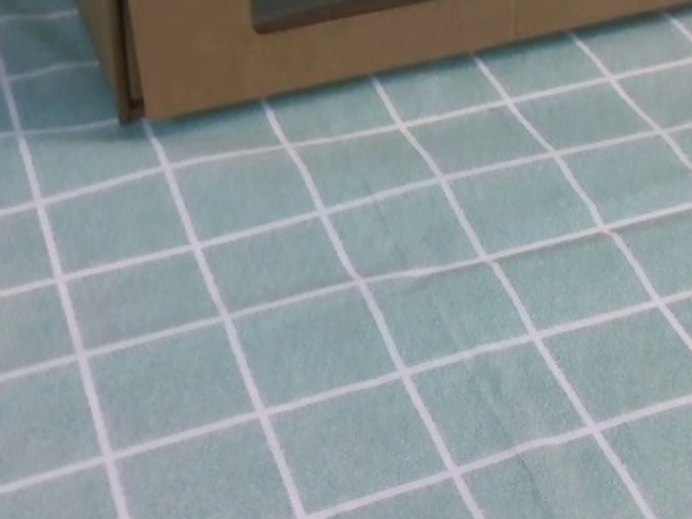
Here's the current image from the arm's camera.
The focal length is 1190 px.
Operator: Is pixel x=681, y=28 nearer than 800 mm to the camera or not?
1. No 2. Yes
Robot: 2
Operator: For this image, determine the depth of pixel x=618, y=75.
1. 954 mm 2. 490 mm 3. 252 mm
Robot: 2
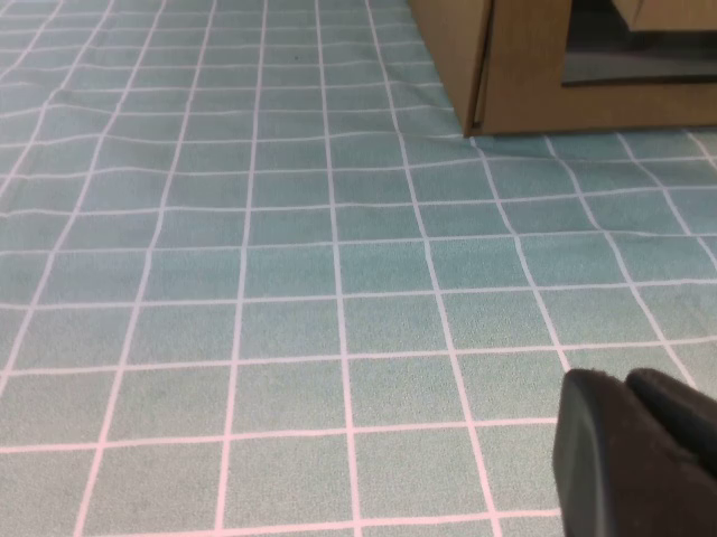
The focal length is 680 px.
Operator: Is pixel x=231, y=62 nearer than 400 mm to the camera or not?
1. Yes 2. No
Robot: 2
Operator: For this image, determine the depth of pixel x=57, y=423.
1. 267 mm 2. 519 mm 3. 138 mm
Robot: 1
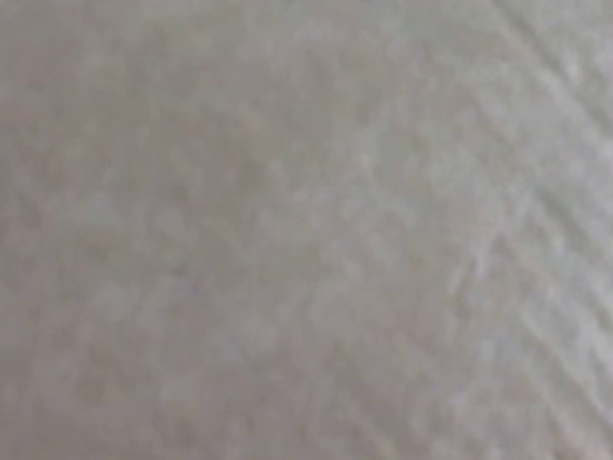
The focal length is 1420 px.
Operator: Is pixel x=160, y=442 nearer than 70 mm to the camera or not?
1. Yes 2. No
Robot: 2
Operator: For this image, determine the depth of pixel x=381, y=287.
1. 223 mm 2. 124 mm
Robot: 2
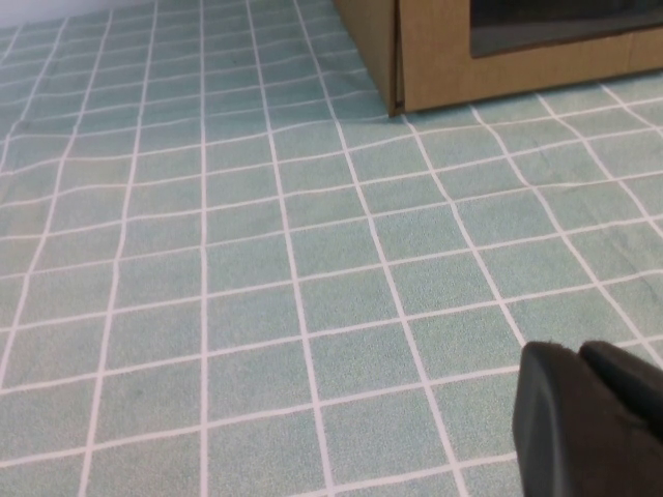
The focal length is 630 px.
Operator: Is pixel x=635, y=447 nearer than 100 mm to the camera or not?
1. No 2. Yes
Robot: 2
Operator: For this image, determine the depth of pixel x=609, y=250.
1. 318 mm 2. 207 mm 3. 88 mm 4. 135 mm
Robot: 1
